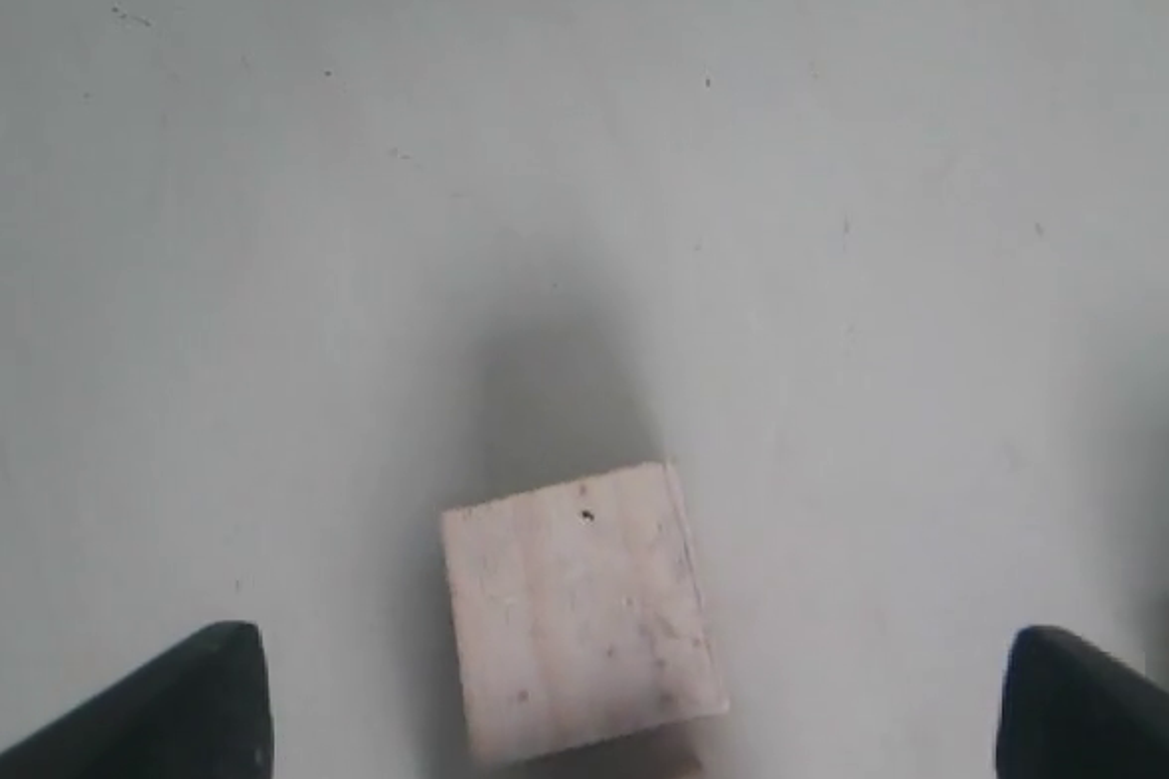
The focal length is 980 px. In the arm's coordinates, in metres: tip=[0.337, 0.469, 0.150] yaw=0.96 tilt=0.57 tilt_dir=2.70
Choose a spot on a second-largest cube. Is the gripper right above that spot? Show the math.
Second-largest cube: pixel (579, 607)
Going straight down, the gripper lands at: (670, 659)
Error right in the image ≈ -0.022 m
Error up in the image ≈ 0.012 m
Image right, in the arm's axes = (cos(yaw), sin(yaw)) = (cos(0.96), sin(0.96)) = (0.574, 0.819)
Image up, in the arm's axes = (-sin(yaw), cos(yaw)) = (-0.819, 0.574)
Move = error right × image right + error up × image up = -0.022 × (0.574, 0.819) + 0.012 × (-0.819, 0.574) = (-0.022, -0.011) m
Target = tip + move = (0.337, 0.469) + (-0.022, -0.011) = (0.315, 0.458) m
Distance to move = √((-0.022)² + (-0.011)²) = 0.025 m
Lined up (within 0.02 m)? 0.025 ≥ 0.02, so no
